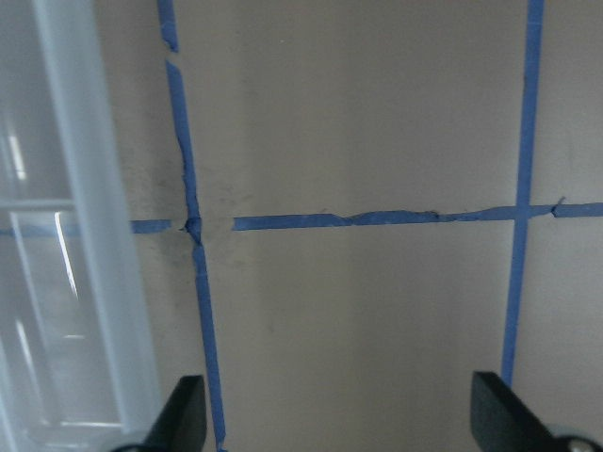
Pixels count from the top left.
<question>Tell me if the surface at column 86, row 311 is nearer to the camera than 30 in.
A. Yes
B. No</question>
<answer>A. Yes</answer>
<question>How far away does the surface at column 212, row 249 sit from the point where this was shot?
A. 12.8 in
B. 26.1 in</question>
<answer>A. 12.8 in</answer>
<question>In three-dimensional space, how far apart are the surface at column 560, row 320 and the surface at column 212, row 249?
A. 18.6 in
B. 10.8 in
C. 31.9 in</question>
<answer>B. 10.8 in</answer>
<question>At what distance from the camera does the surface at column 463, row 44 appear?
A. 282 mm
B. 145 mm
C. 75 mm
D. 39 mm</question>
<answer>A. 282 mm</answer>
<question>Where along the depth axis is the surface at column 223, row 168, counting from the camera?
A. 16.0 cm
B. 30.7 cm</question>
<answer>B. 30.7 cm</answer>
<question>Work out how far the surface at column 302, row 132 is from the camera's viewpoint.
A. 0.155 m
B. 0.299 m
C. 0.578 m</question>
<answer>B. 0.299 m</answer>
